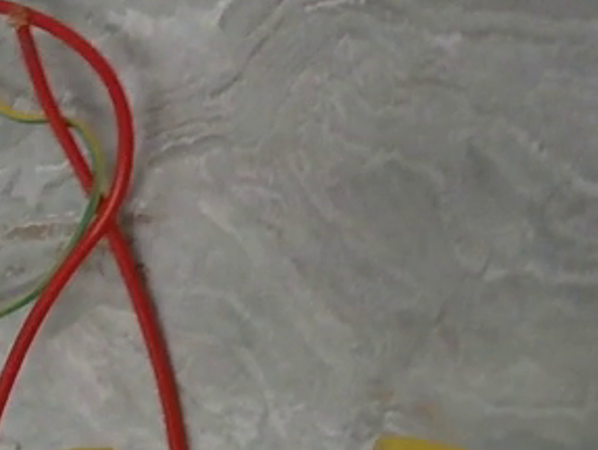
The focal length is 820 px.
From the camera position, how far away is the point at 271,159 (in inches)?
6.06

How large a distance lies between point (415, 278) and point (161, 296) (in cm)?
5.1

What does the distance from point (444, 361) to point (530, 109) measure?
0.045 metres

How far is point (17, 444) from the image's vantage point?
173 mm

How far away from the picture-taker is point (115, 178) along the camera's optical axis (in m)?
0.163

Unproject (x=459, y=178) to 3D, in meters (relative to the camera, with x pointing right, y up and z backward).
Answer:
(0.027, 0.008, -0.142)

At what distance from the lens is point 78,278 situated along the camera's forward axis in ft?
0.551

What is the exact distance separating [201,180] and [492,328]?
61mm

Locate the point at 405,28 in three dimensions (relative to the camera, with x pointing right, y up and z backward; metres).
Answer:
(0.019, 0.035, -0.145)

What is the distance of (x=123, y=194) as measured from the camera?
0.163 metres

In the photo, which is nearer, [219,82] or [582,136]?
[582,136]

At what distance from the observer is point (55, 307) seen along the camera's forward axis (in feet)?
0.556

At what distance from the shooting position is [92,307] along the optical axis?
167mm

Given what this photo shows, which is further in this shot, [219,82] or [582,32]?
[219,82]

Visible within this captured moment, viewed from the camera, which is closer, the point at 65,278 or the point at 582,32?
the point at 582,32

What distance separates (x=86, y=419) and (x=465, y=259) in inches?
3.29

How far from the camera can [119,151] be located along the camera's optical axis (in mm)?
162

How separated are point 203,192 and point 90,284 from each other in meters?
0.032

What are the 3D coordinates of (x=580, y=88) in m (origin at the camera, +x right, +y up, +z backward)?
(0.046, 0.023, -0.136)

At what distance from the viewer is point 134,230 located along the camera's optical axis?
0.164 m
